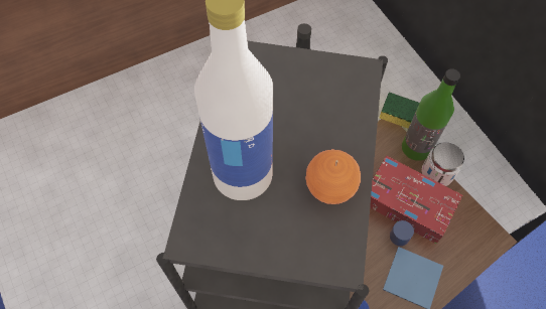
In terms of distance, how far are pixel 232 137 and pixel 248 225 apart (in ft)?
0.524

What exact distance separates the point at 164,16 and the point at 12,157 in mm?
511

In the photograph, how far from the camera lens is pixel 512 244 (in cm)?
120.6

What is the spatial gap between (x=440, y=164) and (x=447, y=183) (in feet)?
0.274

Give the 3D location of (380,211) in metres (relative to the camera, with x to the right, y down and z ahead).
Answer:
(0.253, 0.135, 1.234)

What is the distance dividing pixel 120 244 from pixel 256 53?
0.645 metres

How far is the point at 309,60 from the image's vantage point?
766 millimetres

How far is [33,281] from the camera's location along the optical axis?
45.91 inches

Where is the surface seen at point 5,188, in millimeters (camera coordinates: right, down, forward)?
(-633, 81, 1272)

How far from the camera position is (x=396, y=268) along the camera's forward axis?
1172mm

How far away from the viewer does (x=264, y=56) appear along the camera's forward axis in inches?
30.26

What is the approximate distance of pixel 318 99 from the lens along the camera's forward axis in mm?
734

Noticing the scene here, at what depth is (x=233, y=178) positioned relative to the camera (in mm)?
607

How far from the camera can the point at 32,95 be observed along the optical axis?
1.354 metres

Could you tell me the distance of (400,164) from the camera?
4.080 ft

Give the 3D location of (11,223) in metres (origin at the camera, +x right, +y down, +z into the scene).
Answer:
(-0.600, 0.160, 1.230)

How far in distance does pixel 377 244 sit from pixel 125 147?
2.159 feet
